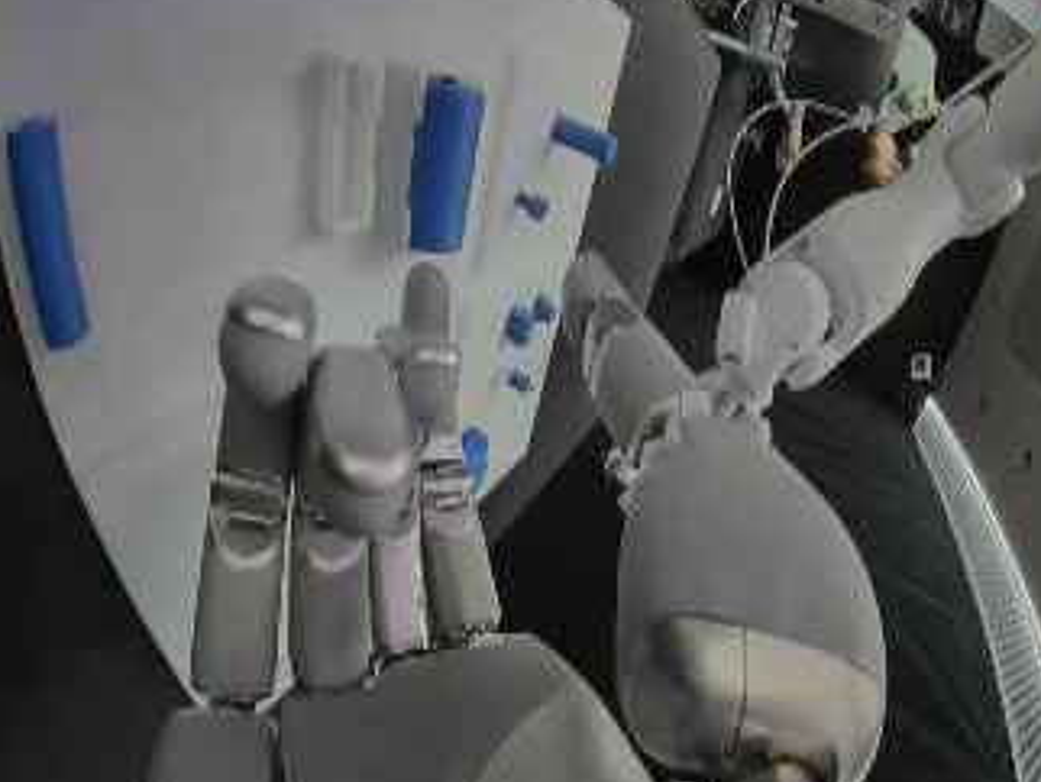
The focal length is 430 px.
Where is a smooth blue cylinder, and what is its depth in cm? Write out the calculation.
Position in the image: (447, 140)
Endpoints: (411, 161), (472, 170)
Size in the image = sqrt((472 - 411)^2 + (170 - 161)^2) = 62 px
Physical size ≈ 2.7 cm
Depth = focal length * physical size / size in the image = 430 * 2.7 / 62 = 18.7 cm
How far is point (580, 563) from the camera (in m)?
0.977
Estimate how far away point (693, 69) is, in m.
0.489
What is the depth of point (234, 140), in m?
0.122
